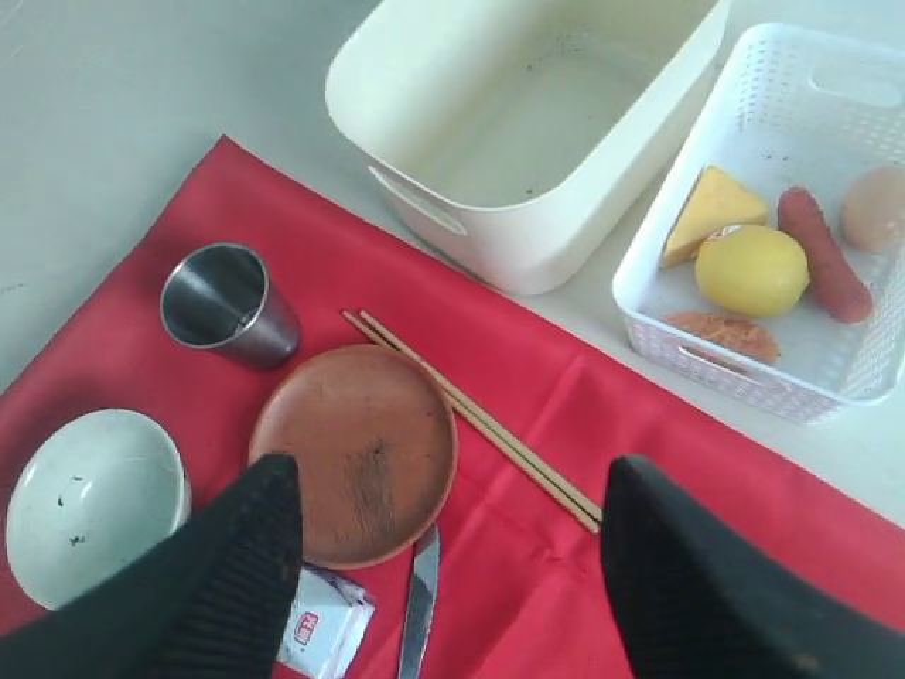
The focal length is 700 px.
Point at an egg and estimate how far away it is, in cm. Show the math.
Pixel: (871, 218)
Opposite edges: (872, 171), (872, 252)
Size in pixels = 252 - 171 = 81 px
Physical size ≈ 5.3 cm
Depth = focal length · physical size / size in pixels = 700 · 5.3 / 81 = 45.8 cm
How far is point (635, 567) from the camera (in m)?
0.103
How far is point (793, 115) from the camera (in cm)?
48.6
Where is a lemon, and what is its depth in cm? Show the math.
Pixel: (750, 265)
Opposite edges: (751, 225), (751, 316)
Size in pixels = 316 - 225 = 91 px
Physical size ≈ 5.6 cm
Depth = focal length · physical size / size in pixels = 700 · 5.6 / 91 = 43.1 cm
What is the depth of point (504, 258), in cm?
43.6
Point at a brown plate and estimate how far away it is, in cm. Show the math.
Pixel: (362, 418)
Opposite edges: (310, 361), (412, 544)
Size in pixels = √((412 - 310)² + (544 - 361)²) = 210 px
Physical size ≈ 14.9 cm
Depth = focal length · physical size / size in pixels = 700 · 14.9 / 210 = 49.7 cm
